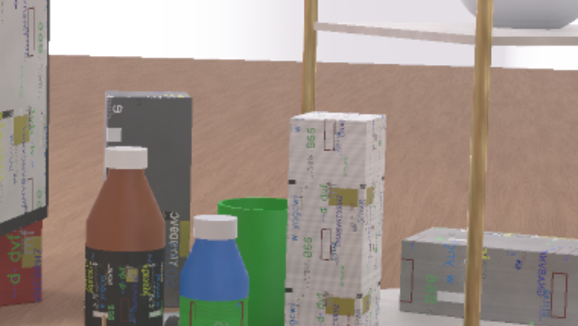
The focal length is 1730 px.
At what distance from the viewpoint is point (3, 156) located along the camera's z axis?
1.379m

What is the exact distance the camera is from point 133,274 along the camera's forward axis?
1.208 m

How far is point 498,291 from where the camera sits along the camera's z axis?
148.0 centimetres

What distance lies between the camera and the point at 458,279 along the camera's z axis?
4.895 ft

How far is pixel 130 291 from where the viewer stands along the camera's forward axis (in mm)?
1209

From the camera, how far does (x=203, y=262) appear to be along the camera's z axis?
1.166 m

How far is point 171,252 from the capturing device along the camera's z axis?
153.0cm

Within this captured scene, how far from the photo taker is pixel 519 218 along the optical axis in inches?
85.53

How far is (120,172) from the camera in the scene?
1215mm
